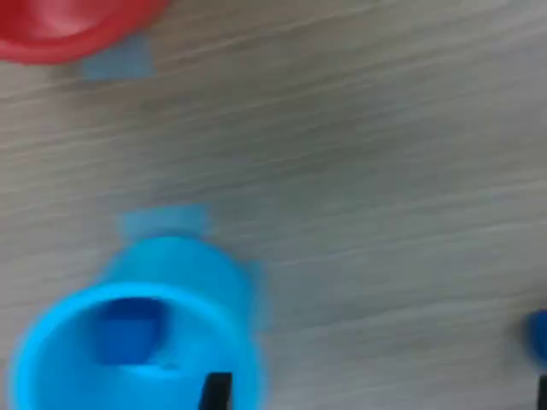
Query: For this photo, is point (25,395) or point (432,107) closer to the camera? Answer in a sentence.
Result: Point (25,395) is closer to the camera.
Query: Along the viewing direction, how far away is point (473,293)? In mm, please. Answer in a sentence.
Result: Its depth is about 283 millimeters.
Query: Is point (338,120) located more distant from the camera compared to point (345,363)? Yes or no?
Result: No.
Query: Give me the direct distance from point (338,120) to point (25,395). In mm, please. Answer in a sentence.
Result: It's about 181 millimeters.
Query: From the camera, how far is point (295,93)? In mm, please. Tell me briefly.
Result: Maybe 248 millimeters.
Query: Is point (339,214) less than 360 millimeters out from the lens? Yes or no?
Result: Yes.
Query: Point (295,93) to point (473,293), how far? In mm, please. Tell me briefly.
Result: About 144 millimeters.
